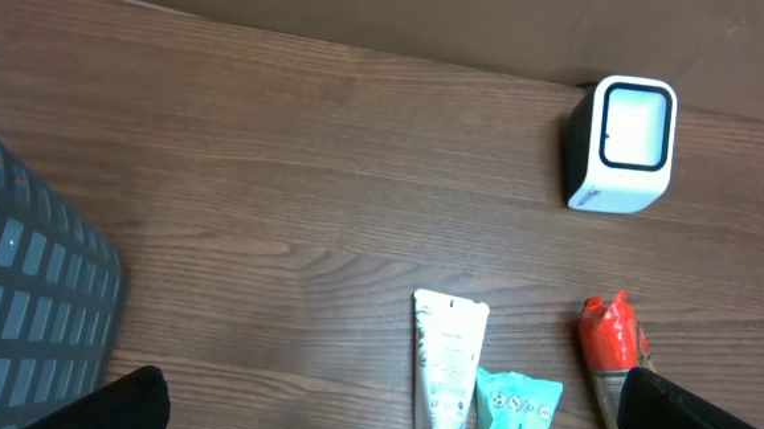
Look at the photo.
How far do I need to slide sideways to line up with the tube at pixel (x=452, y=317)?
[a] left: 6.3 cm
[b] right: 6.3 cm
[b]
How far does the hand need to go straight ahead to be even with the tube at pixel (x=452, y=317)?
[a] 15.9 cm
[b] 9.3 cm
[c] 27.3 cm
[c]
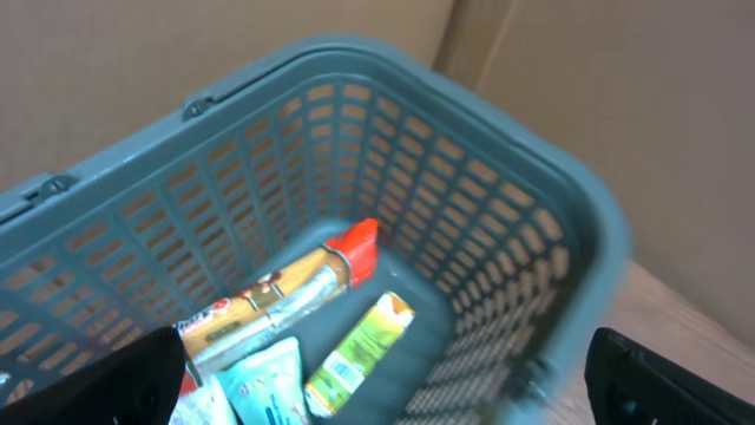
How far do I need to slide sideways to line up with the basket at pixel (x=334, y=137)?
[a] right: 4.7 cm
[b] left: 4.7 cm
[b]
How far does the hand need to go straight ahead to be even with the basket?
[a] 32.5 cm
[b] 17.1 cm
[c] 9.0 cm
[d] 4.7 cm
[a]
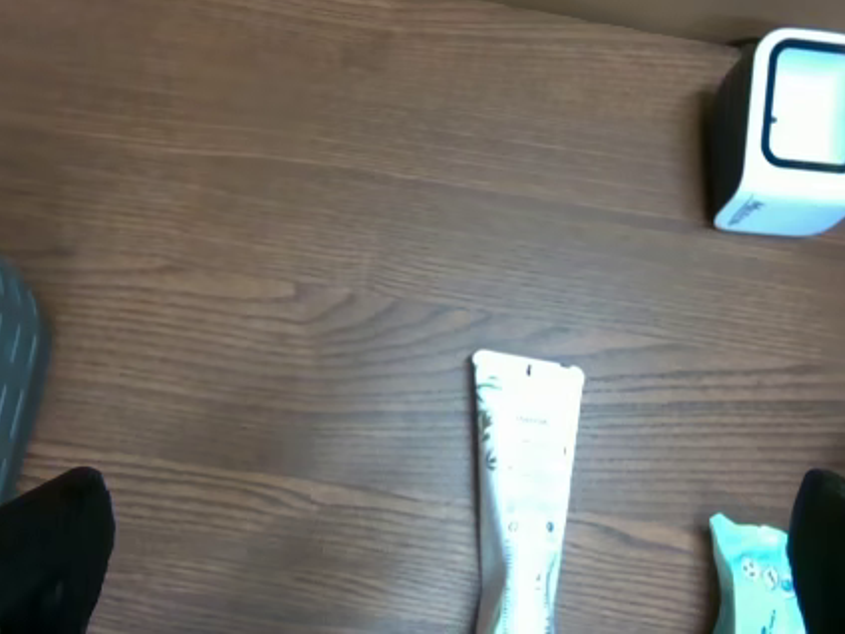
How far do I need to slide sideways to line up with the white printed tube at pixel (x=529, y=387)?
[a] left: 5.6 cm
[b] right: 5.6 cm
[b]
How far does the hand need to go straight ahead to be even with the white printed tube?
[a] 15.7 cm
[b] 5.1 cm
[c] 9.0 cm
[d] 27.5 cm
[d]
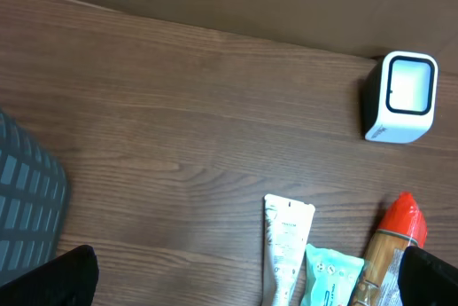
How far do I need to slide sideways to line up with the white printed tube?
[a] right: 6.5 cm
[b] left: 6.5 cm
[a]
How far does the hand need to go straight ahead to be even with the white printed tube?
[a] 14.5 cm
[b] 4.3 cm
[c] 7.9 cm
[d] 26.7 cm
[d]
